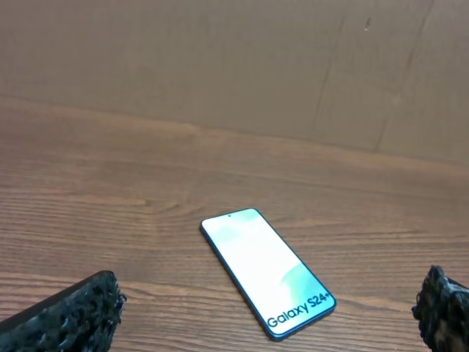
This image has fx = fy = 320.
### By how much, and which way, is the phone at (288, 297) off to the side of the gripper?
right 0.5 inches

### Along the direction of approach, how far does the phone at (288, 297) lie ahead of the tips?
around 5.6 inches

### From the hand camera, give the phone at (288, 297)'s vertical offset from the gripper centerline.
down 6.1 inches

